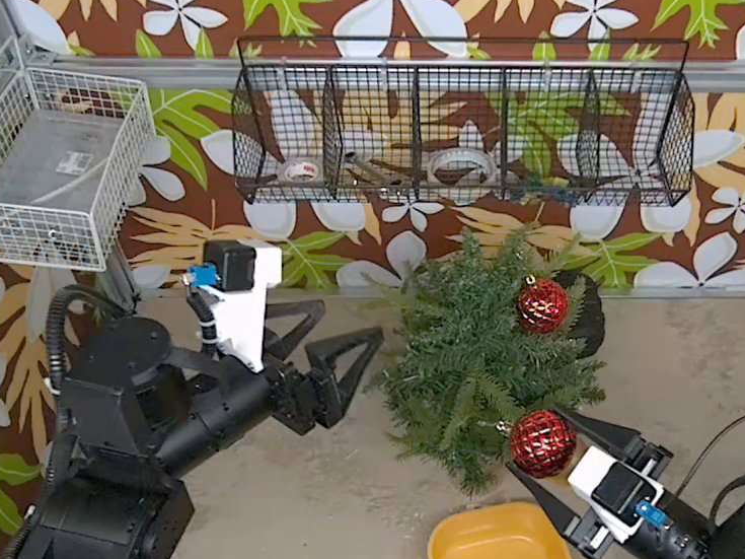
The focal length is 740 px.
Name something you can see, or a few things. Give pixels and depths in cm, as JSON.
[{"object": "red faceted ball ornament", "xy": [542, 306], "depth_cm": 72.5}, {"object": "white tape roll", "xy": [455, 162], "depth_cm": 100.5}, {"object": "small green christmas tree", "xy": [490, 318], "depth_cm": 75.2}, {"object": "black tree pot", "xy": [591, 312], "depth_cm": 113.6}]
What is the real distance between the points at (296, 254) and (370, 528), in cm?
48.7
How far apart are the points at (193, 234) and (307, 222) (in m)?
0.19
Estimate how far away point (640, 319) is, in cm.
120.6
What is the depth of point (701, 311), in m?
1.21
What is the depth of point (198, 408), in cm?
52.2
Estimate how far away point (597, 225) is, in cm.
117.2
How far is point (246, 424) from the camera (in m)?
0.55
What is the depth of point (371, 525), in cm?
97.1
